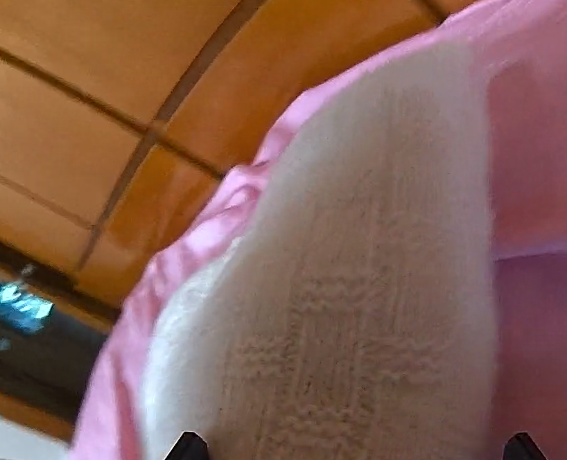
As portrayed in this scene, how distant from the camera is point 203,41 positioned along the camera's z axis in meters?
0.430

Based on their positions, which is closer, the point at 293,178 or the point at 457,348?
the point at 457,348

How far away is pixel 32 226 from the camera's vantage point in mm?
868

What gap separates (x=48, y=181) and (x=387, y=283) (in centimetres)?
76.8

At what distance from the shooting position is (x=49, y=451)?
200.9cm

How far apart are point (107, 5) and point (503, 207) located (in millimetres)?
448

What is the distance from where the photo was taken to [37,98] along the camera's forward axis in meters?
0.536

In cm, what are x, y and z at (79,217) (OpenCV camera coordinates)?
(-41.0, -4.3, 80.1)

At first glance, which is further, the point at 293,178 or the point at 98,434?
the point at 98,434

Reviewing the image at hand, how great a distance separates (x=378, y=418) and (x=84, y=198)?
0.759m

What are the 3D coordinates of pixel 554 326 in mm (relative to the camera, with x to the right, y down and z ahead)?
(88, 28, 118)

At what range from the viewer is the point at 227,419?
0.356 feet

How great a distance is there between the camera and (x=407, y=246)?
0.117 metres

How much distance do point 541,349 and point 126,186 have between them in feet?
2.200

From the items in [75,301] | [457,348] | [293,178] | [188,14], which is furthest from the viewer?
[75,301]

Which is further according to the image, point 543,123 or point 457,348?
point 543,123

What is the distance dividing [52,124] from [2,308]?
225.0cm

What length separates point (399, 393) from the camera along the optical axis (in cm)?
9.8

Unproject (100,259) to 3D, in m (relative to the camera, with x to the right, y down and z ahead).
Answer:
(-0.422, 0.049, 0.933)

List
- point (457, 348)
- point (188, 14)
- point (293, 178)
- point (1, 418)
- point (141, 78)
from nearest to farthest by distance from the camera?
point (457, 348), point (293, 178), point (188, 14), point (141, 78), point (1, 418)

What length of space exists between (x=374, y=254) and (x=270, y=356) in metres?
0.040

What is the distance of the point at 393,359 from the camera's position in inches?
4.02

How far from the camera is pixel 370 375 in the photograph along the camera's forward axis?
10.1 cm
